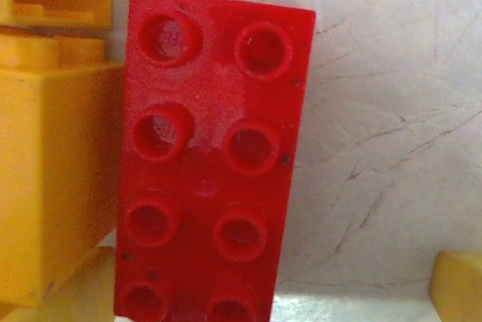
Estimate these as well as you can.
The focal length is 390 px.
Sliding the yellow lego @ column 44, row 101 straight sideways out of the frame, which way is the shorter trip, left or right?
Left

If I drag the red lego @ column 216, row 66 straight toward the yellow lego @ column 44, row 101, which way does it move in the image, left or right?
Left

